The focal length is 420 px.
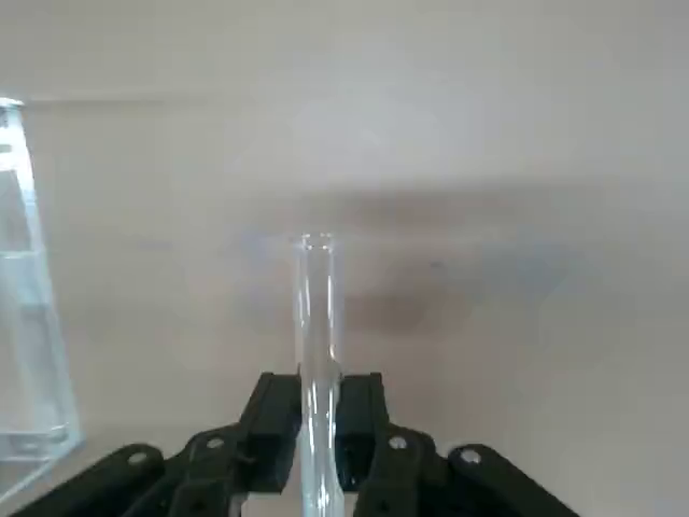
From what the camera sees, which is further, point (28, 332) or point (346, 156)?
point (28, 332)

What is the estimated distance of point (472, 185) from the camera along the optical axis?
0.316 m

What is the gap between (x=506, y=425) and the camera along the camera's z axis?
35.7cm

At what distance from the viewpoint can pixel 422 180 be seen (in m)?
0.319

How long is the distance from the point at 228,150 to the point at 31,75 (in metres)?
0.171

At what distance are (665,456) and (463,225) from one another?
0.263m

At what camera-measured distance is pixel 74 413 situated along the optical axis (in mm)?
399

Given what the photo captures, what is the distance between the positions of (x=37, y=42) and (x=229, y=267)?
230mm

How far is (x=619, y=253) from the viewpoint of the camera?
31.6 cm

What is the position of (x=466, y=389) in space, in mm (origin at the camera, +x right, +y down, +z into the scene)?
(101, 107, 353)

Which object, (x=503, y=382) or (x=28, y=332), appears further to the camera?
(x=28, y=332)

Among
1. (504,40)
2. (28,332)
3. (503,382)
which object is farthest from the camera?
(28,332)

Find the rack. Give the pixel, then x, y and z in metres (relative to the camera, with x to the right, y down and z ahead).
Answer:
(28, 313), at (-0.294, 0.047, 0.380)

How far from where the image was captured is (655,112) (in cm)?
29.2

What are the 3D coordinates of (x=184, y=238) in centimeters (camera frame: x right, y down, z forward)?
(-13.7, -2.0, 34.9)

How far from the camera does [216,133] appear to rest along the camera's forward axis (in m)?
0.326

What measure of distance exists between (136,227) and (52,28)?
0.163 meters

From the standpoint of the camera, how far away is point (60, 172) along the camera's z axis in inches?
13.67

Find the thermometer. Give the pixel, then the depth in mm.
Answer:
(317, 302), 346 mm
